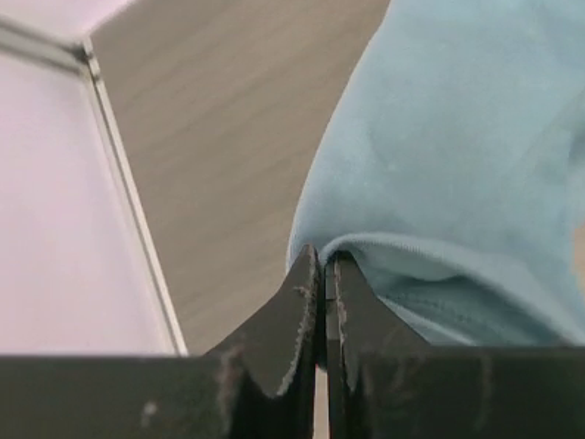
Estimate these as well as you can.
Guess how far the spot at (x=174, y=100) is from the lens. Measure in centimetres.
59.5 centimetres
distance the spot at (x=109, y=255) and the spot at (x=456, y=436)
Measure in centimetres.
63.1 centimetres
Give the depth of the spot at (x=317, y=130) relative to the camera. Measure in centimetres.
51.7 centimetres
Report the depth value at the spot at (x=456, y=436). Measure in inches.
1.2 inches
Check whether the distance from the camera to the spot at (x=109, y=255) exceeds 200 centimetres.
no
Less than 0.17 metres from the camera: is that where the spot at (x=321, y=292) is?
yes
